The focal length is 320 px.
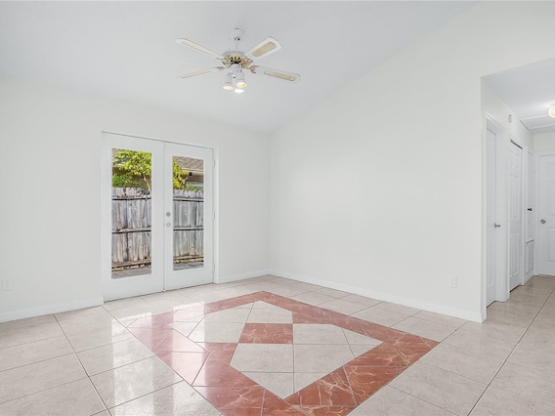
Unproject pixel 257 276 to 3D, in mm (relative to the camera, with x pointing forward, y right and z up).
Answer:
(5764, -354, -1226)

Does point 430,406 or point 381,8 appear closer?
point 430,406

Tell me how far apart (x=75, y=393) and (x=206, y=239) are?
3178 mm

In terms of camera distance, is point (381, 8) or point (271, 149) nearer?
point (381, 8)

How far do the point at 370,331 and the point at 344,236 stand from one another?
5.85 feet

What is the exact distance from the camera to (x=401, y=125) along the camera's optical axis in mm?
4139

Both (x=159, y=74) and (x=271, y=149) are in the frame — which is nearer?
(x=159, y=74)

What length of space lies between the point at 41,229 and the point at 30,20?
2.12 metres

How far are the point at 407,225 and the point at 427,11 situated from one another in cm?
240

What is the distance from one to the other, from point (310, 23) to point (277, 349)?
10.5 ft

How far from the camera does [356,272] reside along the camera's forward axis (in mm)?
4622

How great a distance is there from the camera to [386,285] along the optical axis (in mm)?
4268

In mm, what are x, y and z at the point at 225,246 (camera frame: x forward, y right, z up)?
(5357, -862, -639)

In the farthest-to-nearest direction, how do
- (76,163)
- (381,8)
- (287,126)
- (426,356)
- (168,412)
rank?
(287,126) → (76,163) → (381,8) → (426,356) → (168,412)

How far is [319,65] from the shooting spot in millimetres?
4142

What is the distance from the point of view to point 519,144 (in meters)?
4.86

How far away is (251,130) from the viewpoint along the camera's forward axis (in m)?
5.73

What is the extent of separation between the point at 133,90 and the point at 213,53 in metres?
1.83

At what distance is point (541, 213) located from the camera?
19.0 ft

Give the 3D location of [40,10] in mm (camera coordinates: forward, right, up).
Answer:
(2712, -1974, 1649)

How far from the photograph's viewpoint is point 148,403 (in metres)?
2.03

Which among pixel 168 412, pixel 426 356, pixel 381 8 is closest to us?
pixel 168 412

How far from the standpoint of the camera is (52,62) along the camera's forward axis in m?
3.36
